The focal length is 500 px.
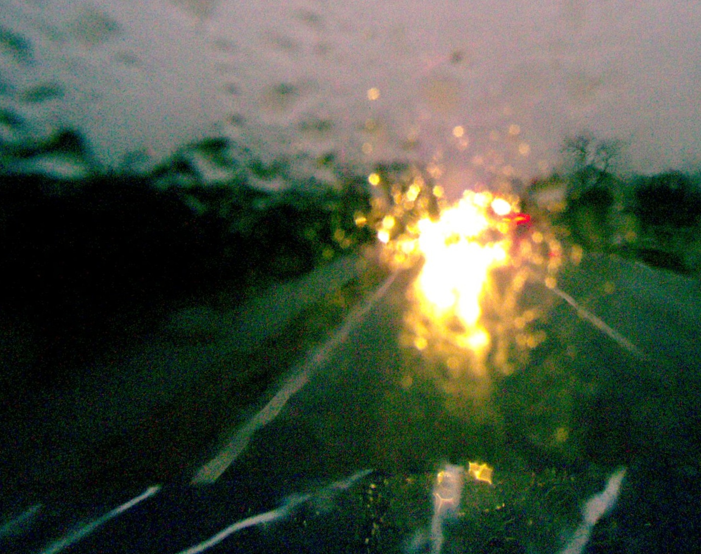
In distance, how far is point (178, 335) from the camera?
353 inches

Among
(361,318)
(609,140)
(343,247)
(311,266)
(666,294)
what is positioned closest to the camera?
(361,318)

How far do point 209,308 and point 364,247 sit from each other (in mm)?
17148

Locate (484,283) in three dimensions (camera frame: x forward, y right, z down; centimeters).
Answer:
(1151, 315, 17)

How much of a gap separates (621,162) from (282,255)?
4569 cm

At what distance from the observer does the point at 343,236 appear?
27.5 metres

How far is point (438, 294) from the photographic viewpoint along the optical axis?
10.2 m

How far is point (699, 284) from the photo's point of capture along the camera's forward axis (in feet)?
35.4

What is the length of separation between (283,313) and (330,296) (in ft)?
6.20

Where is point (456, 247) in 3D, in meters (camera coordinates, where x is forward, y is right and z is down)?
(23.38, 5.07, -1.33)

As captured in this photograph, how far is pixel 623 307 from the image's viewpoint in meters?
7.98

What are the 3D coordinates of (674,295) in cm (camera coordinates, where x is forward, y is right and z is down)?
(883, 628, 43)

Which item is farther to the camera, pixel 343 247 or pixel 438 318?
pixel 343 247

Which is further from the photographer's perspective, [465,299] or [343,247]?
[343,247]

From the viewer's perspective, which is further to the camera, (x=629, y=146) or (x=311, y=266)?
(x=629, y=146)

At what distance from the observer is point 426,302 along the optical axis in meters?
9.45

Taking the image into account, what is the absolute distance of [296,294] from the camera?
41.1 feet

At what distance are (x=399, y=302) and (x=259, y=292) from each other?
4876mm

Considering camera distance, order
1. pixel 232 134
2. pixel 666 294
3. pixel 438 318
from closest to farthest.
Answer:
pixel 438 318 < pixel 666 294 < pixel 232 134

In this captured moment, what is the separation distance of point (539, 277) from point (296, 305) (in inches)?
224

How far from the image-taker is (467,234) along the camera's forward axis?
24.8 metres

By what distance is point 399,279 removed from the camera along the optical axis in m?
12.8

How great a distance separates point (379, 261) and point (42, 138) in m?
59.5
